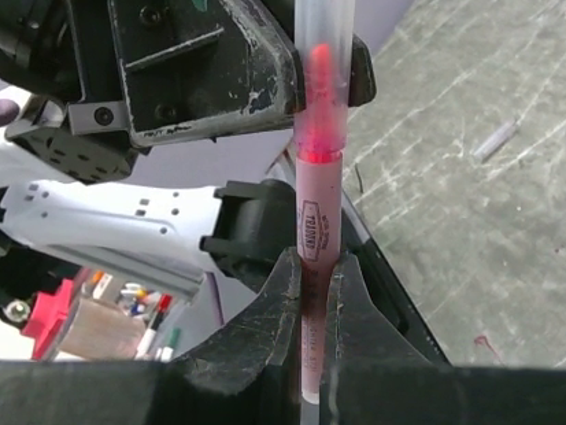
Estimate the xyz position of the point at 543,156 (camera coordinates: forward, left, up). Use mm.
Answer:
(392, -199, 43)

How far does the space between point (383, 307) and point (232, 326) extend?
38.9 cm

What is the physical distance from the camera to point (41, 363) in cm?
3.7

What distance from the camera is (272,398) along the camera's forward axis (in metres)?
0.065

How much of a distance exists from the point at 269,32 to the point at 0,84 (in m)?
0.632

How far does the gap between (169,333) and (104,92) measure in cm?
69.8

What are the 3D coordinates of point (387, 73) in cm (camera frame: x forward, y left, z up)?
(63.5, -12.6, 16.8)

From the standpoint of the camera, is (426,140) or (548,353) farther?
(426,140)

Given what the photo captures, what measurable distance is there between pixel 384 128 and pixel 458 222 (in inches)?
7.38

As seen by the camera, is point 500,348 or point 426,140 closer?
point 500,348

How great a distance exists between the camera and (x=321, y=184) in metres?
0.123

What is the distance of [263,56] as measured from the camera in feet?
0.391

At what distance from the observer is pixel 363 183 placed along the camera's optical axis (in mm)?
581

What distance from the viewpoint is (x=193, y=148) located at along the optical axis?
74.6cm

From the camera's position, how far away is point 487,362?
0.365 meters

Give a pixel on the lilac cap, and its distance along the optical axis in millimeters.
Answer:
(321, 118), 116 millimeters

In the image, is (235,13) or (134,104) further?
(134,104)

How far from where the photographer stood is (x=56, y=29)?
24.1 cm
